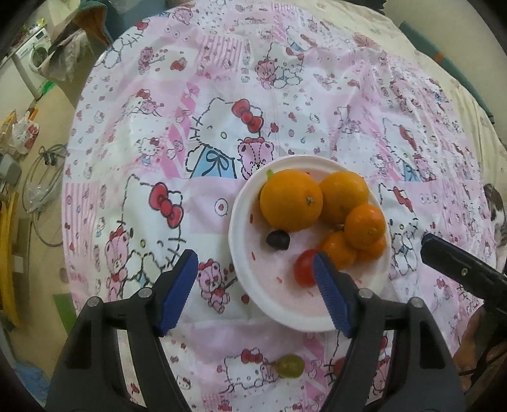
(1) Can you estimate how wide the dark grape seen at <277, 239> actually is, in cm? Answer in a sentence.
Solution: A gripper closing on the dark grape seen at <277, 239> needs an opening of about 2.4 cm.
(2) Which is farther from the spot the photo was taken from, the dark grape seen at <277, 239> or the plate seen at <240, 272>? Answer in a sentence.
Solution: Of the two, the dark grape seen at <277, 239> and the plate seen at <240, 272>, the farther is the dark grape.
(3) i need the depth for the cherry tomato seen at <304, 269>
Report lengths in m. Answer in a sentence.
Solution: Measured from the camera, the cherry tomato seen at <304, 269> is 0.177 m away.
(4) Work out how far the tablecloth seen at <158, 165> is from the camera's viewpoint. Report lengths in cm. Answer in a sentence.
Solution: The depth of the tablecloth seen at <158, 165> is 18.9 cm.
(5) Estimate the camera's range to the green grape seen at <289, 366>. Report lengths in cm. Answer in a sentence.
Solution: The z-distance from the camera to the green grape seen at <289, 366> is 14.4 cm.
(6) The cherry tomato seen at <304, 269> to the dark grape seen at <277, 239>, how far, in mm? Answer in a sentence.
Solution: The cherry tomato seen at <304, 269> and the dark grape seen at <277, 239> sit about 40 mm from each other.
